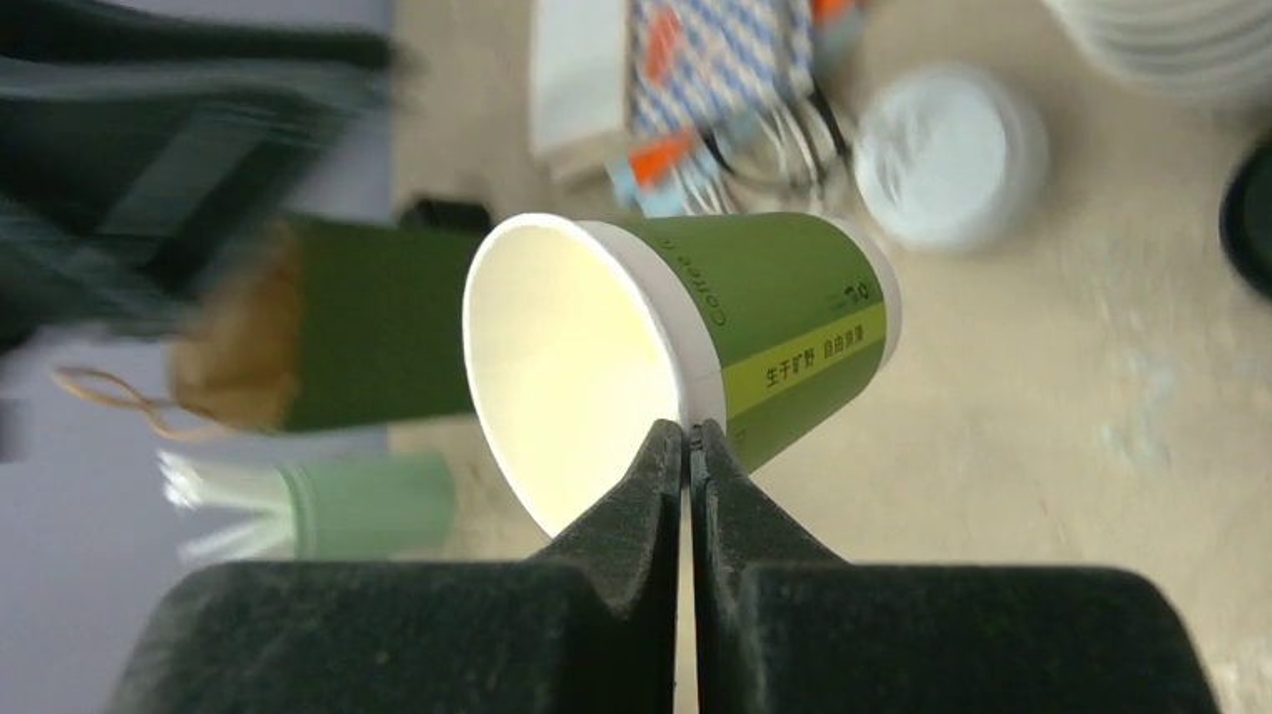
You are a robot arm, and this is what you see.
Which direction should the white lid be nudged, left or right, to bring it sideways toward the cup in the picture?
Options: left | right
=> left
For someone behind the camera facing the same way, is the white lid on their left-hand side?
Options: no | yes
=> no
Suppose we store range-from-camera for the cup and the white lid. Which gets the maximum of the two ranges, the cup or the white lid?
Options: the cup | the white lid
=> the white lid
